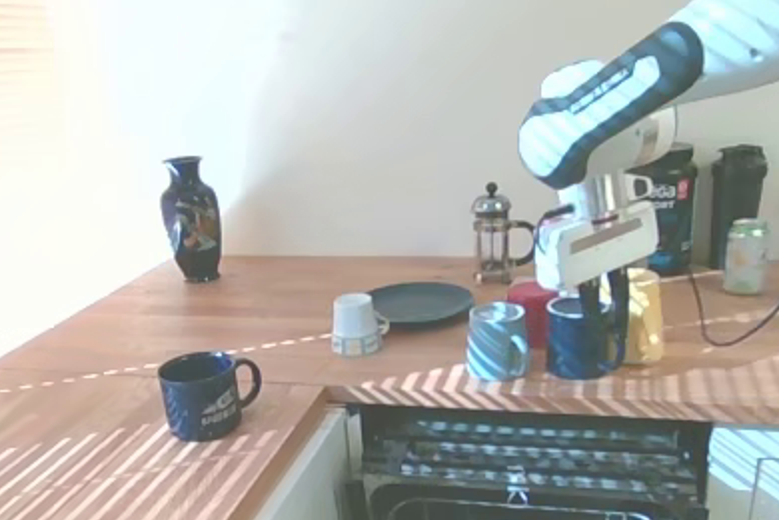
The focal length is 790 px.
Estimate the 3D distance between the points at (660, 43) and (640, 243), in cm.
37.2
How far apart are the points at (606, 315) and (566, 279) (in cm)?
9.4
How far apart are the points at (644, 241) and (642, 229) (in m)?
0.016
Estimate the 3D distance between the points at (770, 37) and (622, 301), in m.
0.435
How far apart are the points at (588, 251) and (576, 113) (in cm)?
22.7
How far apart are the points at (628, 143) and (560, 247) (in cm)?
15.0
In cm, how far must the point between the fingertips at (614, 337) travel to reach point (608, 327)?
3.1
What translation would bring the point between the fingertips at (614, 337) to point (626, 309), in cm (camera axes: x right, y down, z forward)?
1.3, -3.6, -1.0
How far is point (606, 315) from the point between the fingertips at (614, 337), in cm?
4.4
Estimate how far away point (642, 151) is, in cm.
85.5
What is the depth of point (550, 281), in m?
0.957
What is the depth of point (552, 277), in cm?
95.2
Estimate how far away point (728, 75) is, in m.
0.669
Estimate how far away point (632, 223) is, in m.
1.013
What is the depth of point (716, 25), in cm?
65.5
